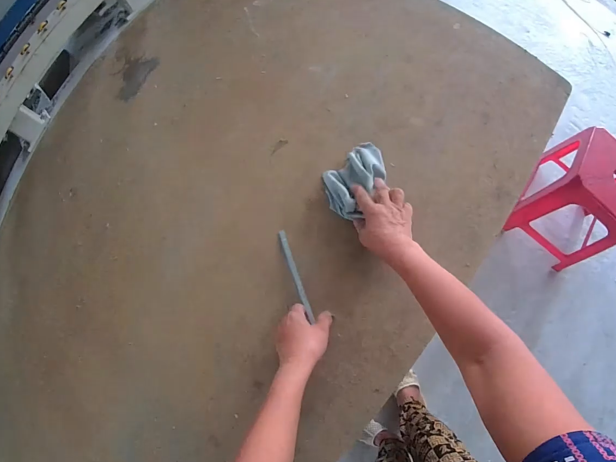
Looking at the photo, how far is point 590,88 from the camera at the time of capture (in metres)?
1.171

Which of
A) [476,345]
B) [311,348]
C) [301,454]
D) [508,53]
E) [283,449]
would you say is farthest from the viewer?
[508,53]

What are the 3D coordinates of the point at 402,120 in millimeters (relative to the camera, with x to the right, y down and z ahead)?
(174, -216, 601)

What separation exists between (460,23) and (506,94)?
0.779 feet

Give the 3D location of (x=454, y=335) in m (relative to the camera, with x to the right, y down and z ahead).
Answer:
(0.158, 0.115, 0.330)

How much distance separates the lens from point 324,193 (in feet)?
1.956

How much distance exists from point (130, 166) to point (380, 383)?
27.35 inches

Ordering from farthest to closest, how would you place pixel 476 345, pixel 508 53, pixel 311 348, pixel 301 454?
pixel 508 53
pixel 301 454
pixel 311 348
pixel 476 345

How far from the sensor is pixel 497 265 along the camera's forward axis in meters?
1.065

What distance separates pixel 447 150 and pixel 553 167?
892 mm

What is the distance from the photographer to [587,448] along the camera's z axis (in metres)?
0.125

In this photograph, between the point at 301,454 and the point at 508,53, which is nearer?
the point at 301,454

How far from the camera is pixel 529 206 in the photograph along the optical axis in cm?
88.9

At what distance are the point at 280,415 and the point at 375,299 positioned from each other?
270 mm

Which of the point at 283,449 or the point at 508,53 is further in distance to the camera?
the point at 508,53

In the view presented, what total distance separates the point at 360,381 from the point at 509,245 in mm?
878

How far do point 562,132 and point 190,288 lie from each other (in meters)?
1.574

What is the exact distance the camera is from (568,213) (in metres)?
1.057

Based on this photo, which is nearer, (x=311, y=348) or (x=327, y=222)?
(x=311, y=348)

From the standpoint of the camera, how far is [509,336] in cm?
26.4

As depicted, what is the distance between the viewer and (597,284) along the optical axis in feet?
3.250

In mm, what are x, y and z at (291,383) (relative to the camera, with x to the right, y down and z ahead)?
(-26, 186, 384)

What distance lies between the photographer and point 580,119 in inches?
44.83
